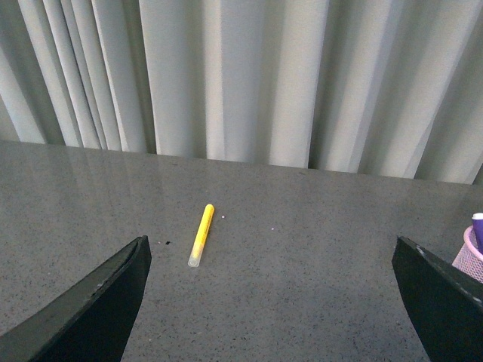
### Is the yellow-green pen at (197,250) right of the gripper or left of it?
Left.

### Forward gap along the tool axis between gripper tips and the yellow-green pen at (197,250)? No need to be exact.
Roughly 10 in.

